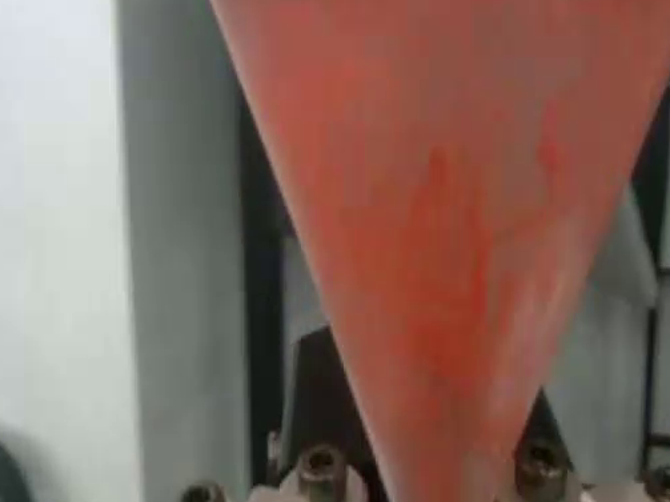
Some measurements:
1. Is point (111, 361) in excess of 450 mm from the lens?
Yes.
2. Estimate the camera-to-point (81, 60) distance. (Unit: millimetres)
669 mm.
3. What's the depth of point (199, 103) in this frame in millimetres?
790 mm.
